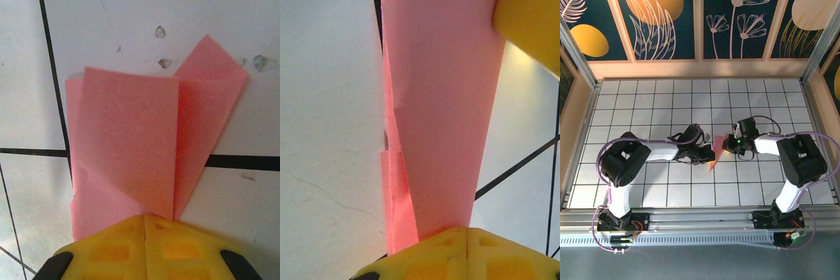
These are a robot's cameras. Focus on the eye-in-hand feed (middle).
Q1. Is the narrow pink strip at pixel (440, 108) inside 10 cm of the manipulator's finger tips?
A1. Yes.

